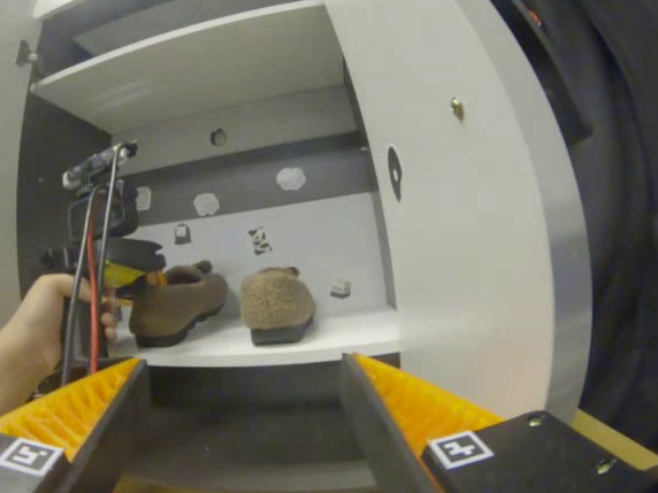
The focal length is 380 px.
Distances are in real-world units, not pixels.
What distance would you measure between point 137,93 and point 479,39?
2.014 ft

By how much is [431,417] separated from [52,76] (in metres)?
0.665

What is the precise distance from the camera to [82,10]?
412mm

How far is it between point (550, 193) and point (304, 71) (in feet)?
1.924

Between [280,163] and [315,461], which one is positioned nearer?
[315,461]

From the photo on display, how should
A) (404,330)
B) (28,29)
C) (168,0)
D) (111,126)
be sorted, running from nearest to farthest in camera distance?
(404,330), (28,29), (168,0), (111,126)

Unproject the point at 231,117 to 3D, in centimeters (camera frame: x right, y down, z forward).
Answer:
(-17.8, -27.9, 64.5)

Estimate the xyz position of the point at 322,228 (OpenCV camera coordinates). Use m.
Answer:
(-0.010, -0.035, 0.631)

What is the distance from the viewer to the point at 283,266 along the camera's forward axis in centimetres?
63.2

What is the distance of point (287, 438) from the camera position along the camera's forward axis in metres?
0.459

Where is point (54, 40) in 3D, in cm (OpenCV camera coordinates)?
(-47.7, -42.7, 42.9)

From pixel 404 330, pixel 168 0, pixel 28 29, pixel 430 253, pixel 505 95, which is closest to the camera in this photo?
pixel 505 95

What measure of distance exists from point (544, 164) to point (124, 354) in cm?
42.7

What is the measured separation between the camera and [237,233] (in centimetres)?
63.7

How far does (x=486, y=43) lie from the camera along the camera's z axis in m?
0.092

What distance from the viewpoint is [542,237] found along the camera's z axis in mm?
92

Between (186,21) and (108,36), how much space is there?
0.166m

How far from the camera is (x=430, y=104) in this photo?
15.7 cm

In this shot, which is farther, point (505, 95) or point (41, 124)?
point (41, 124)

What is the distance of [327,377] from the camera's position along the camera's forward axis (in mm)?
588

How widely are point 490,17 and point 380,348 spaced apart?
318 millimetres

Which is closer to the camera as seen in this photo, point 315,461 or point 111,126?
point 315,461

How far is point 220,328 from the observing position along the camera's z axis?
1.751ft
